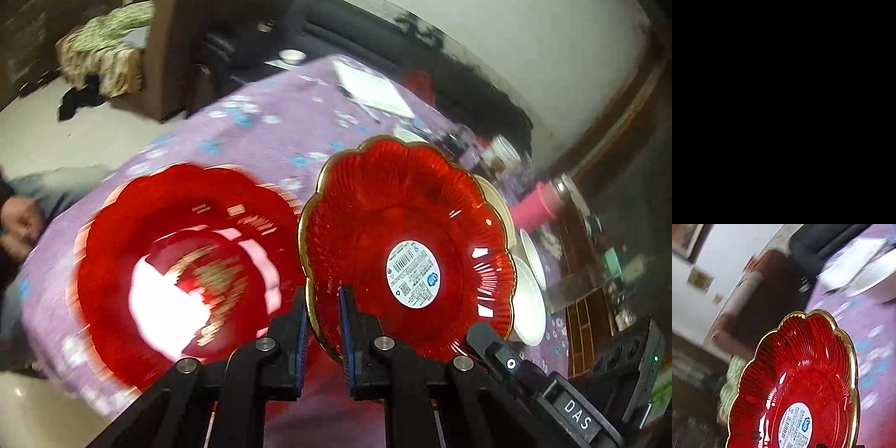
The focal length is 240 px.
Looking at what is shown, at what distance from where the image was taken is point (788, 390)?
0.198 meters

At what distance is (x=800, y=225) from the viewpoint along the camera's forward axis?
1781mm

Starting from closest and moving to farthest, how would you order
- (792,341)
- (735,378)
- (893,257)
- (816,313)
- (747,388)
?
(816,313), (792,341), (747,388), (893,257), (735,378)

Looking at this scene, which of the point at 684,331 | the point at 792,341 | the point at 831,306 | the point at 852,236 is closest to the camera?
the point at 792,341

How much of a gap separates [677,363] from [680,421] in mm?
809

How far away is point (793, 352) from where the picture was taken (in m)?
0.196

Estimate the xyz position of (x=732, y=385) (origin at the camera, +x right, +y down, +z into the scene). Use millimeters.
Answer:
(-502, 450, 2187)

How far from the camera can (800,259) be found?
5.560 ft

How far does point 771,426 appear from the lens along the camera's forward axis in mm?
203

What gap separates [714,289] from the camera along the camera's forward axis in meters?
2.621

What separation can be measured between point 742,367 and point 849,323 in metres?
1.731

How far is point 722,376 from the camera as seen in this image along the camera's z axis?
11.365 ft

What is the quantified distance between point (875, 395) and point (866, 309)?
180 mm

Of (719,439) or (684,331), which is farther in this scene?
(684,331)

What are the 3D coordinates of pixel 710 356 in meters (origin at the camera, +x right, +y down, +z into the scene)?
(-1.136, 0.269, 3.511)

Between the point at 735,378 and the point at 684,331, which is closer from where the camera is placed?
the point at 735,378

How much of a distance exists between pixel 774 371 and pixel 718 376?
3409mm

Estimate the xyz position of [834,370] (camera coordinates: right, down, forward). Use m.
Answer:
(0.033, 0.022, 0.148)

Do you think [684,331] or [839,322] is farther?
[684,331]

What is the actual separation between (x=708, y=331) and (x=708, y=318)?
11.90 inches

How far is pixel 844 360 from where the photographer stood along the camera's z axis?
13.1 centimetres

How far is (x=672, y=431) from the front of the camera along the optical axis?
268.9 cm

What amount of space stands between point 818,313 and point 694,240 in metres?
2.408
